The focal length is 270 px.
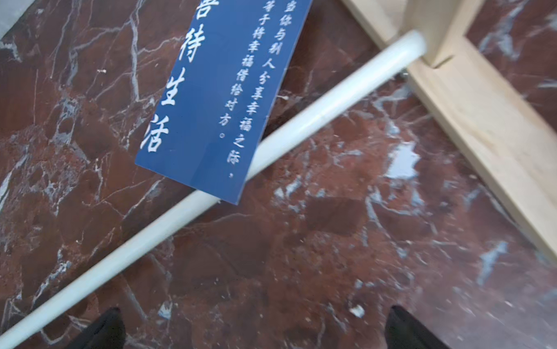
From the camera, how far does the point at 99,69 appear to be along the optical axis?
9.34 inches

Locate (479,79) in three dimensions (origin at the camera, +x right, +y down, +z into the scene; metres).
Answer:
(0.097, -0.044, 0.142)

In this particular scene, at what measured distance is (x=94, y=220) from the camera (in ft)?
0.696

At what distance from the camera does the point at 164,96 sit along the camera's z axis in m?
0.203

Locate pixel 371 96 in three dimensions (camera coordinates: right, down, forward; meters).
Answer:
(0.054, -0.044, 0.167)

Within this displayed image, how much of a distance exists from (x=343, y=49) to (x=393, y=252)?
0.383 feet

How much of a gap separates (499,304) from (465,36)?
12.8 centimetres

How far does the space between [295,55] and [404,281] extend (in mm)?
142

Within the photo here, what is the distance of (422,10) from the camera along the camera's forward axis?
12.7cm

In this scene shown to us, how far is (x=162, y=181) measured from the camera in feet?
0.658

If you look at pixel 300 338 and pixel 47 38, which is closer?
pixel 300 338

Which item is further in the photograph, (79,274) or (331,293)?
(79,274)

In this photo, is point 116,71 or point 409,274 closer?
point 409,274

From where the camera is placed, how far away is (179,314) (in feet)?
0.588

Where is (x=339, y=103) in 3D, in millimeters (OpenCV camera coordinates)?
(31, -36, 148)

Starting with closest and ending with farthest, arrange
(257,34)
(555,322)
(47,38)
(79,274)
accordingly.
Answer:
(555,322) → (257,34) → (79,274) → (47,38)

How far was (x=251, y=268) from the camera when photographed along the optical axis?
0.171m

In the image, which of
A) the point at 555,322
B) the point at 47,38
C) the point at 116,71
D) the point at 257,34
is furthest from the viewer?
the point at 47,38

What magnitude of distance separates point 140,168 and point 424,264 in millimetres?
197

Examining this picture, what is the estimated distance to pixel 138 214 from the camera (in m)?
0.201

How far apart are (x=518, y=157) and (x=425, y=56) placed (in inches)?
2.37

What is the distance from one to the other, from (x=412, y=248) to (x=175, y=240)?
147 mm

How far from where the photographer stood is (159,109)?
0.201m
